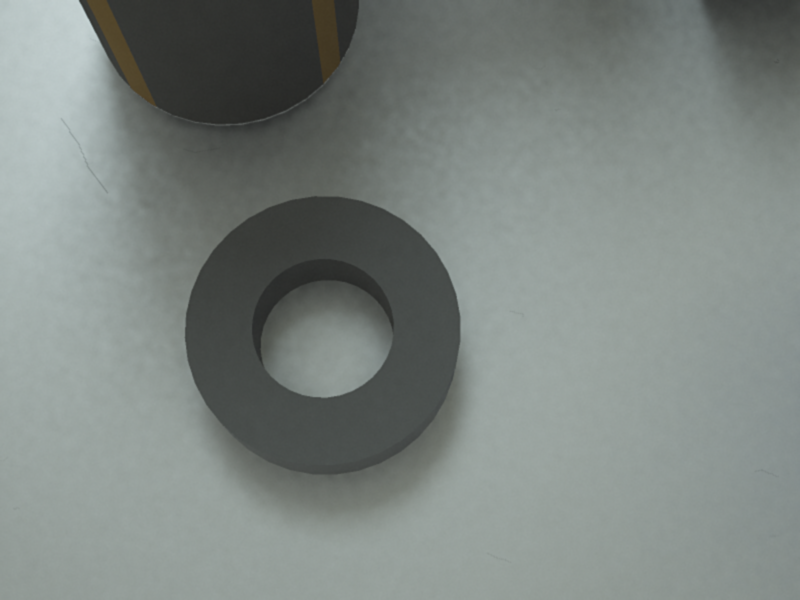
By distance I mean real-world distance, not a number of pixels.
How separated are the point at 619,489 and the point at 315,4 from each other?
13.0 centimetres

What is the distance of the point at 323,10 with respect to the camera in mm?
285

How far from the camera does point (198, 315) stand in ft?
0.949

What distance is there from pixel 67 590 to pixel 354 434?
0.250 feet

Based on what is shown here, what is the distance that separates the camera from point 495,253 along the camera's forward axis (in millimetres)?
313

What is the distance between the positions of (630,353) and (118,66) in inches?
5.54

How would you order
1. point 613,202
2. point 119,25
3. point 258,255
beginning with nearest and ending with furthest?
point 119,25, point 258,255, point 613,202

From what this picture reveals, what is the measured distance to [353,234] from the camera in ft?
0.964

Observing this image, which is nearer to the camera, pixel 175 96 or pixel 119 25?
pixel 119 25

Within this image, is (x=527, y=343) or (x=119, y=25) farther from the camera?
(x=527, y=343)

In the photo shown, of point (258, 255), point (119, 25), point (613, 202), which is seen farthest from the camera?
point (613, 202)

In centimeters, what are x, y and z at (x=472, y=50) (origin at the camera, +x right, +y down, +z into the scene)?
(1.8, -6.3, 32.6)

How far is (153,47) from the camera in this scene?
27.6 centimetres

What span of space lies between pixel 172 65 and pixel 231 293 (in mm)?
52

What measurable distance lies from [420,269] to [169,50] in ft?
0.241

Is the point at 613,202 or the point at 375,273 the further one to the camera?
the point at 613,202

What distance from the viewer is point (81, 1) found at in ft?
0.918

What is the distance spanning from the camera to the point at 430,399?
28.5 cm

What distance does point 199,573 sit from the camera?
11.58 inches

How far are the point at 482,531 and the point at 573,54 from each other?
122 millimetres

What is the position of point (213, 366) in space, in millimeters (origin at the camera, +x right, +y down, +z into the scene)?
(-42, 15, 286)

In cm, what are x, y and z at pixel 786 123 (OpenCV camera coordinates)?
(9.7, -4.4, 32.1)

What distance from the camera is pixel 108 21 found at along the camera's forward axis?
274mm
